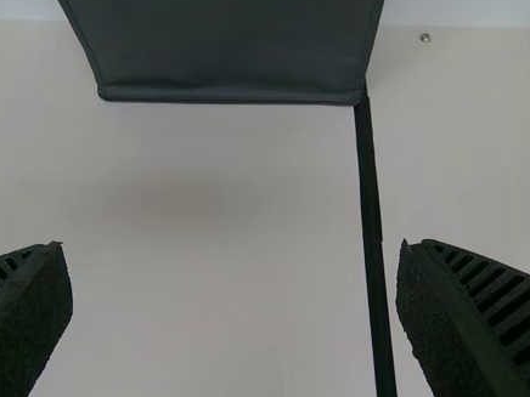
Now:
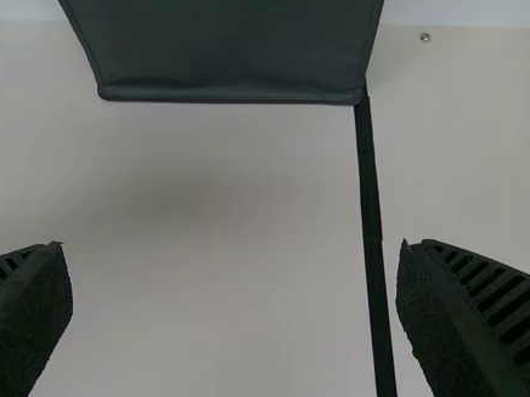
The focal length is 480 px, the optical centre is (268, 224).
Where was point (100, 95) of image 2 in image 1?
[100, 95]
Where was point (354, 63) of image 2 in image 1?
[354, 64]
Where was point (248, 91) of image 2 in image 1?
[248, 91]
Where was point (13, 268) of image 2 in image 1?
on the gripper
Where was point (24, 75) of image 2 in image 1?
[24, 75]
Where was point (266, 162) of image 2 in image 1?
[266, 162]
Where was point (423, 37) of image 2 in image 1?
[423, 37]
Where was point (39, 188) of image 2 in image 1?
[39, 188]
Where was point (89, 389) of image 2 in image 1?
[89, 389]
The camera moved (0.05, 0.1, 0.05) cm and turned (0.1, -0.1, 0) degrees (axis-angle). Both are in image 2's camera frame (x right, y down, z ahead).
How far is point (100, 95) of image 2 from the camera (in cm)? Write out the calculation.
In image 1: (100, 95)
Lens distortion: small
Without the rotation = (100, 95) rotated by (-0.1, 0.1, 0) degrees = (101, 96)
Disparity in x = 101 − 100 = 1 px, too small to triangulate
Depth by eye ≈ 53.0 cm
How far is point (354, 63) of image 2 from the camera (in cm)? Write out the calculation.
In image 1: (354, 64)
Lens distortion: small
Without the rotation = (354, 64) rotated by (-0.1, 0.1, 0) degrees = (355, 65)
Disparity in y = 65 − 63 = 2 px, too small to triangulate
Depth by eye ≈ 49.2 cm
